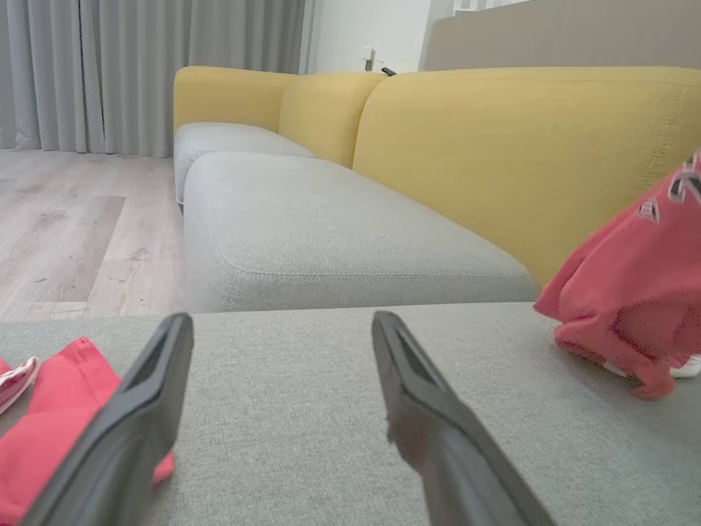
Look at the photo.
<question>If you measured from the camera, would the point at (612, 356) or the point at (97, 260) be closer?</question>
<answer>The point at (612, 356).</answer>
<question>Depth reading at the point at (496, 420)?</question>
<answer>305 mm.</answer>
<question>Is it more than 1000 mm from the camera to the point at (45, 158)? Reply YES or NO.</question>
<answer>YES.</answer>
<question>Given 200 mm, is the point at (603, 330) nearer the camera than that? Reply YES or NO.</question>
<answer>NO.</answer>
<question>What's the distance to the point at (699, 303) from the camera position?</question>
<answer>322 mm.</answer>
<question>If I'm looking through this camera, how far away is the point at (412, 55)?</question>
<answer>1894 mm.</answer>
<question>need distance the point at (45, 158) to the point at (496, 420)</question>
<answer>3158 mm.</answer>
